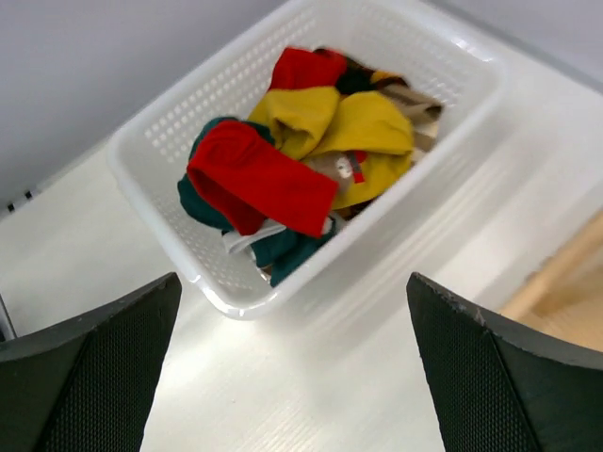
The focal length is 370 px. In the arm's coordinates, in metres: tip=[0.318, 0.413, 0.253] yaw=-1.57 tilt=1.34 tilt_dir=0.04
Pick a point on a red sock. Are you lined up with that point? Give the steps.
Red sock: at (254, 174)
Going straight down, the gripper lands at: (333, 357)
Gap right in the image ≈ -0.055 m
Gap up in the image ≈ 0.137 m
Image right, in the arm's axes = (cos(yaw), sin(yaw)) = (cos(-1.57), sin(-1.57)) = (0.001, -1.000)
Image up, in the arm's axes = (-sin(yaw), cos(yaw)) = (1.000, 0.001)
Move = gap right × image right + gap up × image up = -0.055 × (0.001, -1.000) + 0.137 × (1.000, 0.001) = (0.137, 0.055) m
New position = tip + move = (0.318, 0.413) + (0.137, 0.055) = (0.455, 0.468) m
Distance to move = √(0.137² + 0.055²) = 0.148 m
Lined up (within 0.02 m)? 0.148 ≥ 0.02, so no
